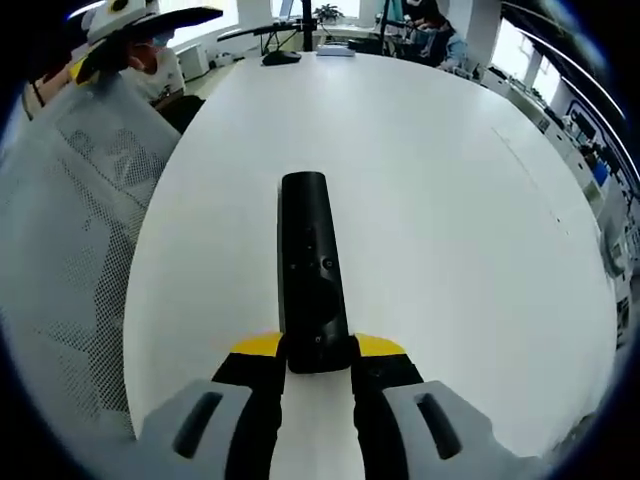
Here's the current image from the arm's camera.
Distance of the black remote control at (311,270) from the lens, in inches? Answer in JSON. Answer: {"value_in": 5.1}
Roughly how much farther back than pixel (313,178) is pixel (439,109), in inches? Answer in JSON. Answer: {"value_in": 4.7}
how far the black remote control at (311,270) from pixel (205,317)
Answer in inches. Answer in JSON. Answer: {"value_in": 3.3}
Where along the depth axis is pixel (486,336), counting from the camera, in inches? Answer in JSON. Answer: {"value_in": 4.5}
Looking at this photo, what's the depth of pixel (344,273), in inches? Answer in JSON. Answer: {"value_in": 5.7}
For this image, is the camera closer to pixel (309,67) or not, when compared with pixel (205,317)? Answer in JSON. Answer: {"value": false}
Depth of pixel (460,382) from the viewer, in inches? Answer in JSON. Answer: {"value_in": 4.0}
